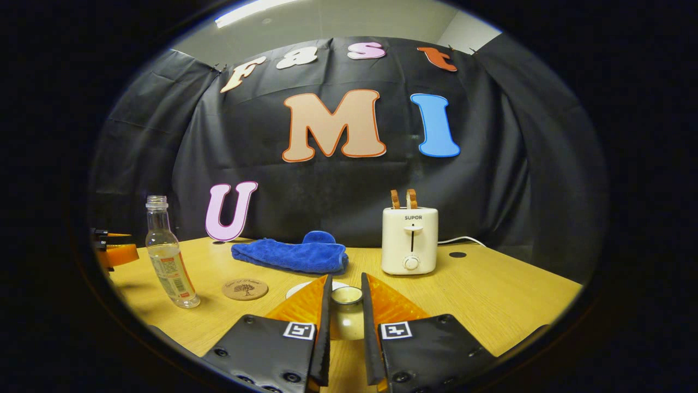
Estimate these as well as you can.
What's the camera's distance to the round coaster at (245, 289)? Report lengths in centimeters. Roughly is fine. Number only.
26
Which has the larger depth value, point (316, 222) or point (371, 132)?
point (316, 222)
Guess how far point (385, 110) is from the lens. Report lengths in centimeters. Roughly is fine. Number only.
56
For my depth test, please say which of point (253, 218) and point (290, 124) is the farther object.
point (253, 218)
